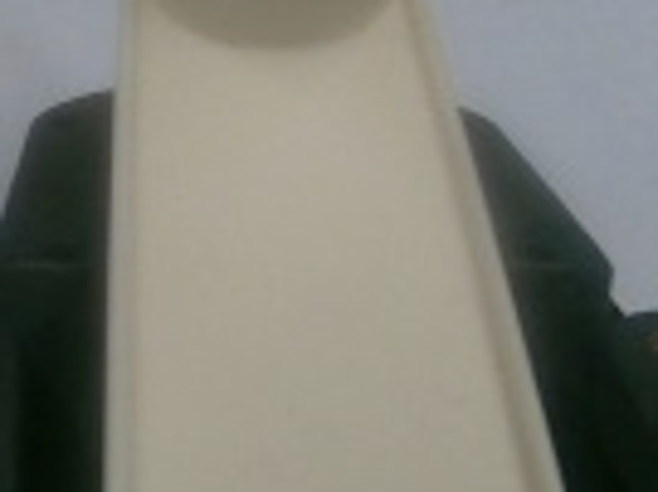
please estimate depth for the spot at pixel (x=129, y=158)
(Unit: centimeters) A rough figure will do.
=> Looks like 9 cm.
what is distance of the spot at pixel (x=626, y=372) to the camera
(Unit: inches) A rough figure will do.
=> About 3 in.
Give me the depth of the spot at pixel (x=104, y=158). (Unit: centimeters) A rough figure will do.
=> Maybe 9 cm.
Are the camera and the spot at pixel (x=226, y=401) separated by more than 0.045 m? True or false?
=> true
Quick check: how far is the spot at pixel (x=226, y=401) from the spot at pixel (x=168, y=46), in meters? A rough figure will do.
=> Somewhere around 0.04 m.
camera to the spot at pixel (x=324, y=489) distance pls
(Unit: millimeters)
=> It's 72 mm away.
